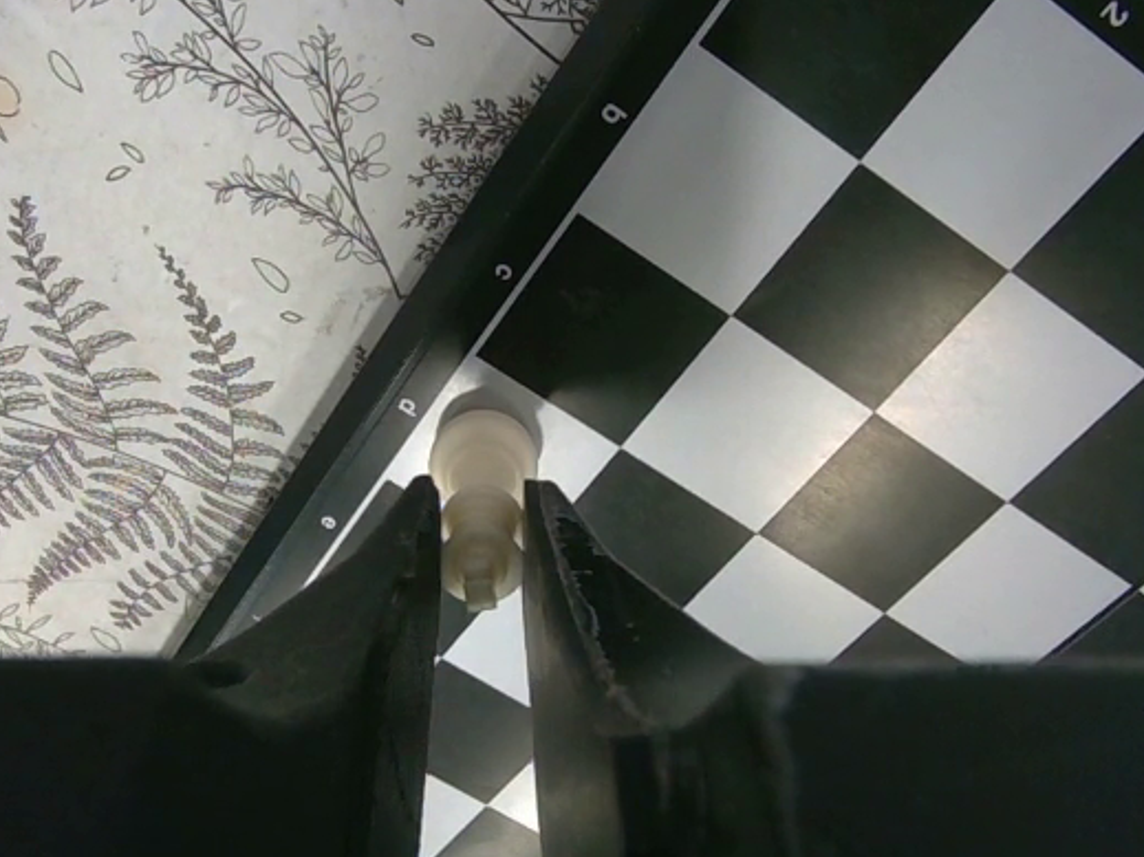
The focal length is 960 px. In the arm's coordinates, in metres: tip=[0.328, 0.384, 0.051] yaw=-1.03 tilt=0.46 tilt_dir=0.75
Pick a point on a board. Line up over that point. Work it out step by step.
Board: pixel (924, 280)
Where the gripper would land: (492, 456)
Error right in the picture ≈ 0.069 m
Error up in the picture ≈ 0.027 m
Picture right, in the arm's axes = (cos(yaw), sin(yaw)) = (cos(-1.03), sin(-1.03)) = (0.515, -0.857)
Picture up, in the arm's axes = (-sin(yaw), cos(yaw)) = (0.857, 0.515)
Move = error right × picture right + error up × picture up = 0.069 × (0.515, -0.857) + 0.027 × (0.857, 0.515) = (0.059, -0.045) m
Target = tip + move = (0.328, 0.384) + (0.059, -0.045) = (0.387, 0.339) m
Length of the move = √(0.059² + (-0.045)²) = 0.074 m
Already lined up (within 0.02 m)? 0.074 ≥ 0.02, so no
